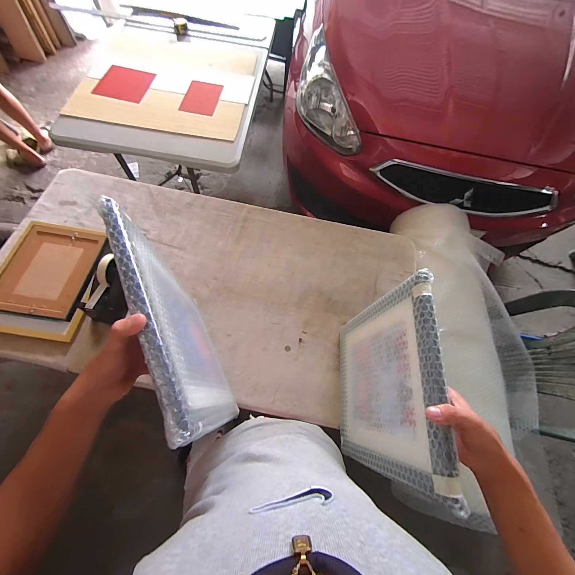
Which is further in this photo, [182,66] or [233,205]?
[182,66]

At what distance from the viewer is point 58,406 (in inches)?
11.17

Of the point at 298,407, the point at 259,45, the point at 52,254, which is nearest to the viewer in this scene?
the point at 298,407

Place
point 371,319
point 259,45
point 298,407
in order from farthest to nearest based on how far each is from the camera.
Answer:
point 259,45, point 298,407, point 371,319

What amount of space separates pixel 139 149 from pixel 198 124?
25.5cm

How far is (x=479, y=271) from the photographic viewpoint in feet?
3.08

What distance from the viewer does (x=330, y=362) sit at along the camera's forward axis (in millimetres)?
700

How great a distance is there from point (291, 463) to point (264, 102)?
2.61 metres

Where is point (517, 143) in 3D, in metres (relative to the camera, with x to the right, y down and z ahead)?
(1.258, -0.786, 1.430)

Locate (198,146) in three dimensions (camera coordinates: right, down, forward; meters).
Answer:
(-0.350, -0.556, 1.032)

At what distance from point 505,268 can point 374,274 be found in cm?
162.9

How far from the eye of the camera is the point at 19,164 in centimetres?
178.5

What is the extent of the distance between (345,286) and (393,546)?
631 millimetres

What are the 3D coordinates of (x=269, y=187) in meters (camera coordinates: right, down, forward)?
(-0.132, -0.730, 1.907)

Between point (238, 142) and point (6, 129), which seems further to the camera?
point (6, 129)

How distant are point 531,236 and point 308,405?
157.7 cm

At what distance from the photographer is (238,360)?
0.68 m

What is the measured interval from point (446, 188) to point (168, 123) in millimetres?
1162

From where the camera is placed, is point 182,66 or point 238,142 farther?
point 182,66

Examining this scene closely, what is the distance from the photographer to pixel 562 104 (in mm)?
1245

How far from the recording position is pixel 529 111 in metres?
1.38

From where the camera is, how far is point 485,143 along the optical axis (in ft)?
5.21

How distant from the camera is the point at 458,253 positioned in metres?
0.94
